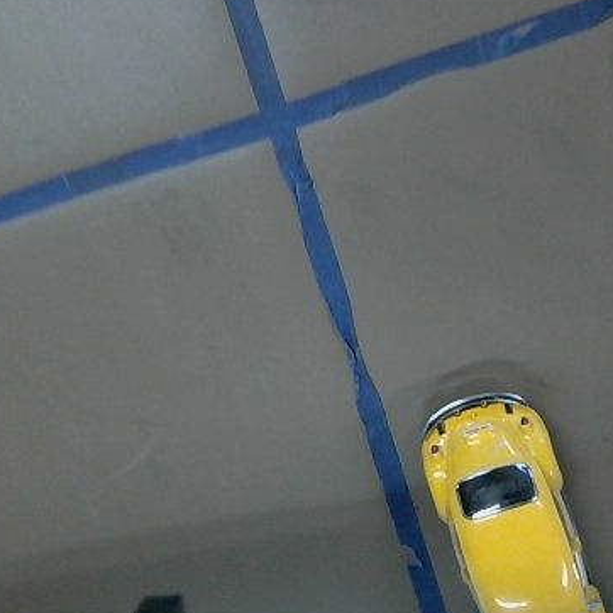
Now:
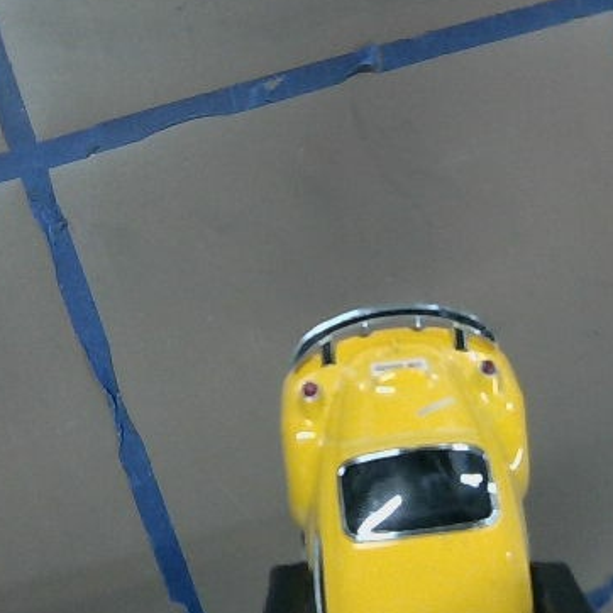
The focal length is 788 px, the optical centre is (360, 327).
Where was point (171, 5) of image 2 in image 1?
out of view
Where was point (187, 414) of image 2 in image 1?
[421, 371]
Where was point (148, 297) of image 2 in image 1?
[387, 255]
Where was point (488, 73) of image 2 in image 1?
out of view
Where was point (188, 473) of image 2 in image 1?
[421, 427]
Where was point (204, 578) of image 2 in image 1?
[432, 526]
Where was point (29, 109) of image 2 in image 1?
[278, 68]
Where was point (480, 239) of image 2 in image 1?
out of view
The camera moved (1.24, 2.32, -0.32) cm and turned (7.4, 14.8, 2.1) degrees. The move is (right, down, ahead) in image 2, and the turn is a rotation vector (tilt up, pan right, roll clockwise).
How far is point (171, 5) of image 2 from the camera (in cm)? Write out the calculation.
Match in image 1: out of view, so can't triangulate
Estimated depth ~ 28.7 cm
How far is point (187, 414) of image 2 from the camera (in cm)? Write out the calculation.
Match in image 1: (421, 371)
Lens distortion: small
Without the rotation = (421, 371) rotated by (-7.4, -14.8, -2.1) degrees = (218, 478)
Parallax in y = 478 - 414 = 64 px
Pixels from centre = 478 - 327 = 151 px
Depth = (focal length * move down - pixels from centre * move ahead) / parallax = (788 * 2.32 - 151 * (-0.32)) / 64 = (1828.16 - (-48.32)) / 64 = 1876.48 / 64 = 29.3 cm
